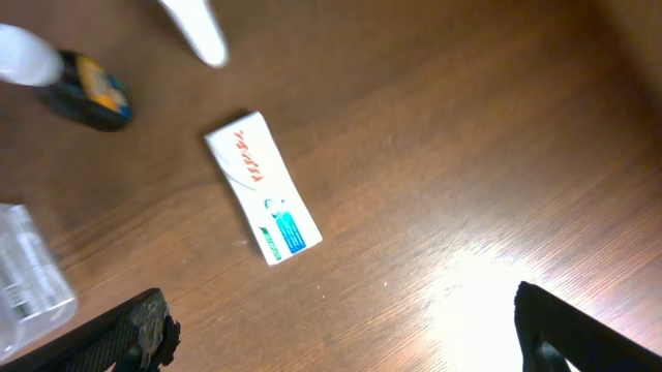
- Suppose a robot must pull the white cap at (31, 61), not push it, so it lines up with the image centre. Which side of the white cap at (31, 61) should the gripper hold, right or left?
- right
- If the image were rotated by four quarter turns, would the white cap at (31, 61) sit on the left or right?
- left
